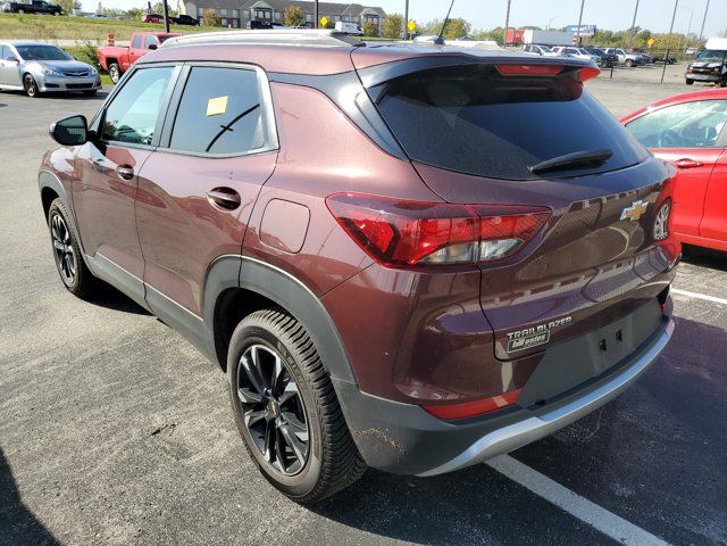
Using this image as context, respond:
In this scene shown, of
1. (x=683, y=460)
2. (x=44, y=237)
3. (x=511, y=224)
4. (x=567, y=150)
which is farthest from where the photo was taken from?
(x=44, y=237)

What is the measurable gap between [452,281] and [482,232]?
0.61 feet

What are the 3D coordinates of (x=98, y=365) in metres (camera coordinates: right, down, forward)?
(-1.63, 0.57, 3.61)

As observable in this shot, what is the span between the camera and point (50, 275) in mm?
5094

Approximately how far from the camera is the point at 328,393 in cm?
214

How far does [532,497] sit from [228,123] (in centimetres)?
212

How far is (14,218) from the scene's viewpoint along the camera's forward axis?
6773 mm

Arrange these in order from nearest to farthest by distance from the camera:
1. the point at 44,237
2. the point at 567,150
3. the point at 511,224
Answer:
the point at 511,224, the point at 567,150, the point at 44,237

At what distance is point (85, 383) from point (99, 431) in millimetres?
537

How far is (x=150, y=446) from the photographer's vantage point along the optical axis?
286 centimetres

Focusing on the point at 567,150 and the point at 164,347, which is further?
the point at 164,347

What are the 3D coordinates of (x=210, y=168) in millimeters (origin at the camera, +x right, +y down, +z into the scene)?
(-685, -466, 2629)

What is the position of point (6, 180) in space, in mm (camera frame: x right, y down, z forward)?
(-5286, -1370, 8680)

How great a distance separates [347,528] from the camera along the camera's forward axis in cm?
239

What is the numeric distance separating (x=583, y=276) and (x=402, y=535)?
1.24 m

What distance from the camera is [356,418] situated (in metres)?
2.07

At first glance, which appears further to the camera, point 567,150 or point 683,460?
point 683,460

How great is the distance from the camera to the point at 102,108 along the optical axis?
12.6ft

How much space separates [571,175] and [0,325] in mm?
3926

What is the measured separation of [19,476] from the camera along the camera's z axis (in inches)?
105

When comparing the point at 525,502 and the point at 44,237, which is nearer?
the point at 525,502

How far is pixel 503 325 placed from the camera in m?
1.92

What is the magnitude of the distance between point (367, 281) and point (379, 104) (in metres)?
0.65
